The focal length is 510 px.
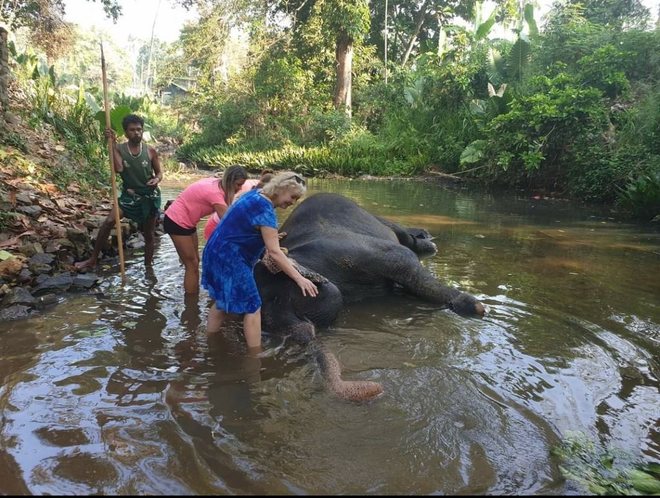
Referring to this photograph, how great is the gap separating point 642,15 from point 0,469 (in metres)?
23.2

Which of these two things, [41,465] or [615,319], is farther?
[615,319]

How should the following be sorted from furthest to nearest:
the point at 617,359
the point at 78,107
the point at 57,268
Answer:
the point at 78,107 > the point at 57,268 > the point at 617,359

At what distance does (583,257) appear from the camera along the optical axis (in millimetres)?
6449

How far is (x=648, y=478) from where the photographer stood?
2215 millimetres

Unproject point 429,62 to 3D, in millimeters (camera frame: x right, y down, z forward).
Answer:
(4272, -7991, 21719)

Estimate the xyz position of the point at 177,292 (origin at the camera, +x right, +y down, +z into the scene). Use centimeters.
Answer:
(-159, 46, 527)

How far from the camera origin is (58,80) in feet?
73.2

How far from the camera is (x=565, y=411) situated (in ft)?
9.48

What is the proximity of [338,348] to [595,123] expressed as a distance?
1027cm

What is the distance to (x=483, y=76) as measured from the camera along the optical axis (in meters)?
18.3

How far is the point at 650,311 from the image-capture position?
4.48 meters

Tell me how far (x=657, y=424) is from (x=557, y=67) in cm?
1301

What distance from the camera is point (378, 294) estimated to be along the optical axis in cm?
521

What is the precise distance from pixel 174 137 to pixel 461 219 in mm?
26609

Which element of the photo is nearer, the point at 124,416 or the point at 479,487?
the point at 479,487

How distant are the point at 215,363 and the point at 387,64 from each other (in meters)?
26.2

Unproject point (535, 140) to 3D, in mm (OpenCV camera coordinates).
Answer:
(4860, -2563, 11984)

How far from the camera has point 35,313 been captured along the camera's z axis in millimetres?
4488

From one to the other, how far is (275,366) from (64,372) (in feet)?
4.59

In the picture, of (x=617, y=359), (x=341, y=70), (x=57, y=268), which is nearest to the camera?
(x=617, y=359)

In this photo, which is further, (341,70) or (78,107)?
(341,70)

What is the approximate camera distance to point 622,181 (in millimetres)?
10617
